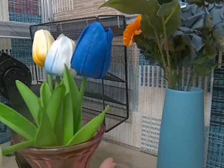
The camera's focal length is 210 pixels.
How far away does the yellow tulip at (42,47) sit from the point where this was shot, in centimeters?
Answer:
26.0 centimeters
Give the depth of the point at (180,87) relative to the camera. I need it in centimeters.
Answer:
45.5 centimeters
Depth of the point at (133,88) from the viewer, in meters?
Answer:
0.708 meters
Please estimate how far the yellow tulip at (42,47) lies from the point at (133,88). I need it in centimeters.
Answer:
47.7 centimeters
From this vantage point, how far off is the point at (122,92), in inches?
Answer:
28.1 inches
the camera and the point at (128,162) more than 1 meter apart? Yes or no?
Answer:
no
